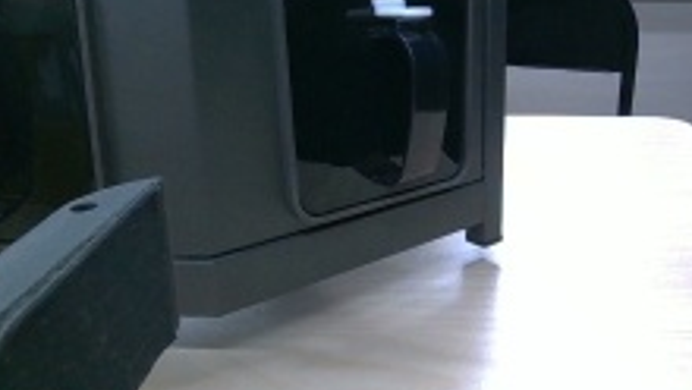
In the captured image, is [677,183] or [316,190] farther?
[677,183]

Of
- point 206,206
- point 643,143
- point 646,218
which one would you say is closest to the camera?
point 206,206

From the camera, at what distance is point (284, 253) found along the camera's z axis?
0.218 metres

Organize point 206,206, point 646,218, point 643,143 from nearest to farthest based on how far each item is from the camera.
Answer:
1. point 206,206
2. point 646,218
3. point 643,143

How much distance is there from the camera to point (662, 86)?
156.9 centimetres

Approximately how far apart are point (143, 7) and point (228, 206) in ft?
0.193

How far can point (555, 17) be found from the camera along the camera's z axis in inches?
38.71

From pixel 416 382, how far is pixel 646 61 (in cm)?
157.3

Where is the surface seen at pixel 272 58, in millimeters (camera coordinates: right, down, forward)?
(-21, -40, 203)

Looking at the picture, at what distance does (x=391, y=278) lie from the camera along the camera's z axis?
0.276 m

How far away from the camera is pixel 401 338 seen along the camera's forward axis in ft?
0.753

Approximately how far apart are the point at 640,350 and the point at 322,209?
0.366 ft

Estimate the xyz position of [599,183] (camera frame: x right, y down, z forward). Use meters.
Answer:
(0.145, -0.006, 0.378)

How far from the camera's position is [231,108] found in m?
0.198

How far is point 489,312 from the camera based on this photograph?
0.242 meters

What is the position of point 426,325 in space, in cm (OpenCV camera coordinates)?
(2.8, 4.5, 23.6)

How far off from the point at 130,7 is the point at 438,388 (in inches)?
5.39

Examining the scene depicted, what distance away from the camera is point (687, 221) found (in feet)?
1.042

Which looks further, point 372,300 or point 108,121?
point 372,300

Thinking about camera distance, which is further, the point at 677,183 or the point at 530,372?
the point at 677,183

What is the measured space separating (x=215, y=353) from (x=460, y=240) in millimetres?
130

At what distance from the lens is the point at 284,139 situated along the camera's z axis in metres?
0.211

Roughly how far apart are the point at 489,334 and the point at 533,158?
23.0cm
